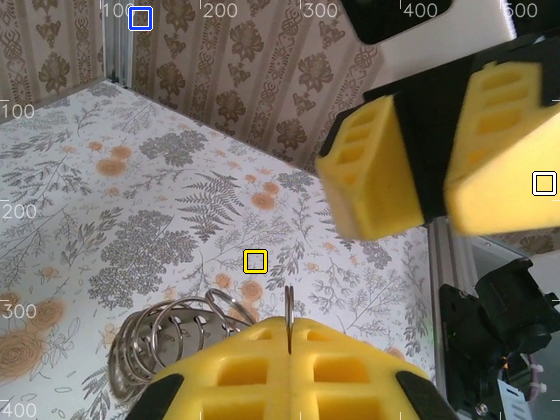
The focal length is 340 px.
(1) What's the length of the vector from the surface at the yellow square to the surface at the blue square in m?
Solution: 0.547m.
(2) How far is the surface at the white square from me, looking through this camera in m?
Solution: 0.085m.
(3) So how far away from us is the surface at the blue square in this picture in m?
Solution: 0.667m.
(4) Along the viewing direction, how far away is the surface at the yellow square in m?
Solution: 0.474m.
